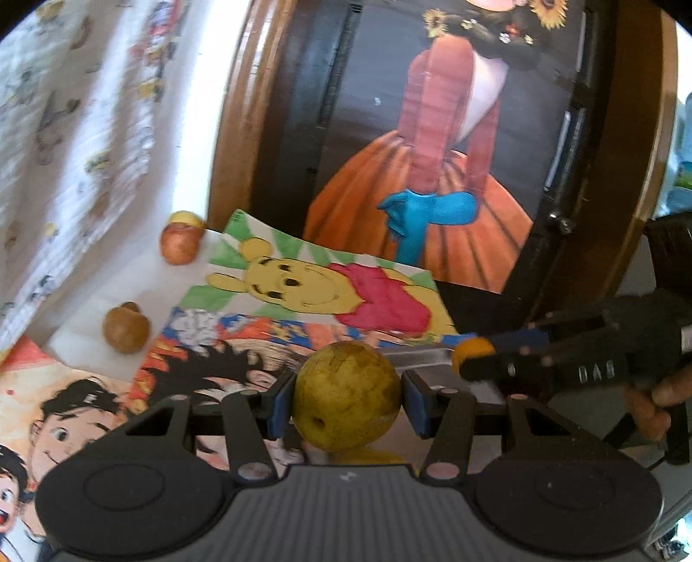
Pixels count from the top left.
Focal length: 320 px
The yellow-green pear at pixel (x=346, y=396) and the cartoon drawings at pixel (x=303, y=285) differ in depth, and the closer of them is the yellow-green pear.
Of the surface at (x=214, y=43) and the surface at (x=431, y=216), the lower depth value goes to the surface at (x=214, y=43).
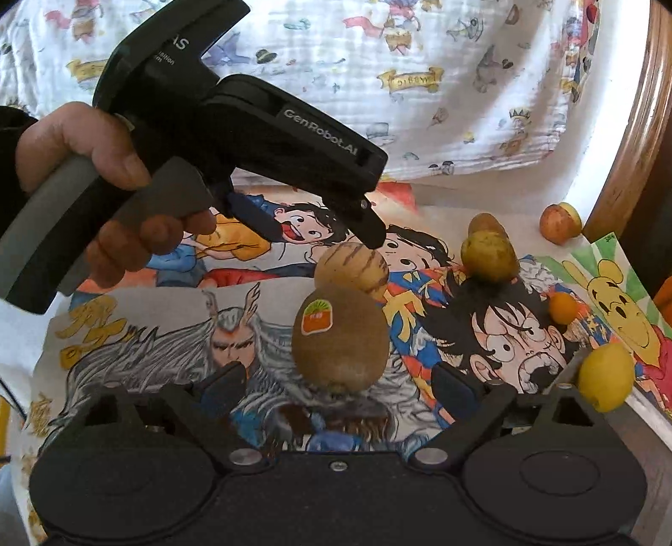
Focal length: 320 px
The surface at (x=86, y=168) and the brown kiwi at pixel (x=340, y=336) differ in depth, and the closer of them is the surface at (x=86, y=168).
Of the reddish peach at pixel (x=558, y=222) and the striped yellow melon at pixel (x=352, y=266), the lower depth value goes to the striped yellow melon.
